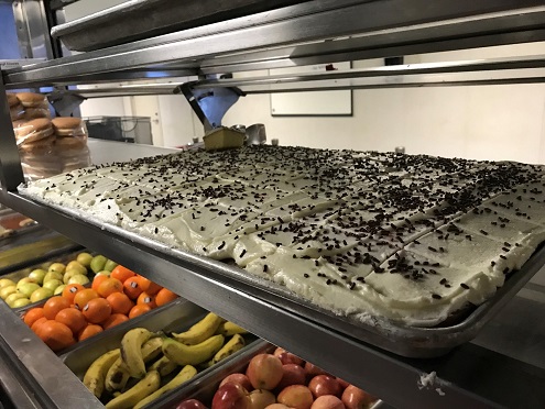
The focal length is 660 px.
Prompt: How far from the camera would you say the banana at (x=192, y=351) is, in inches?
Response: 56.6 in or so.

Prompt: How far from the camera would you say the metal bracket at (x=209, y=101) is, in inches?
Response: 80.7 in or so.

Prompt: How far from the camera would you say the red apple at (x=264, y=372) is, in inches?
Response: 51.7 in or so.

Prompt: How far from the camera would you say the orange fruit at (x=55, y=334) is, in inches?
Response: 57.0 in or so.

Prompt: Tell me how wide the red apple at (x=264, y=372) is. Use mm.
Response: 74 mm or so.

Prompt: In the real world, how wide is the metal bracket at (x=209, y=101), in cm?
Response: I'd put it at 18.0 cm.

